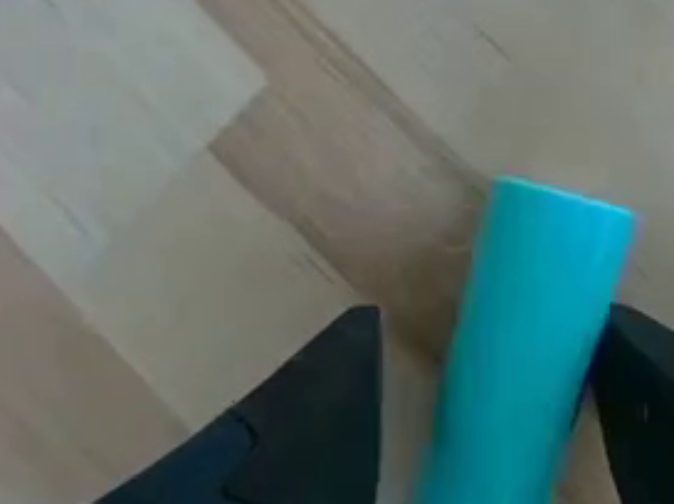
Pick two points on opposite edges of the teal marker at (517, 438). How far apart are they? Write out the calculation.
Physical size ~ 1.7 cm
Edge pixels: (437, 414), (564, 452)
Size in the image = sqrt((564 - 437)**2 + (452 - 414)**2) = 133 px
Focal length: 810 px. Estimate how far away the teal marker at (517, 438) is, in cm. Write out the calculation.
Depth = focal length * physical size / size in the image = 810 * 1.7 / 133 = 10.4 cm
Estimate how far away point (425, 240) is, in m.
0.12
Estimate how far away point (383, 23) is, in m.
0.12
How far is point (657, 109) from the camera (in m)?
0.11
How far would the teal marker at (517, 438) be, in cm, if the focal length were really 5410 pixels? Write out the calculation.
Depth = focal length * physical size / size in the image = 5410 * 1.7 / 133 = 69.2 cm
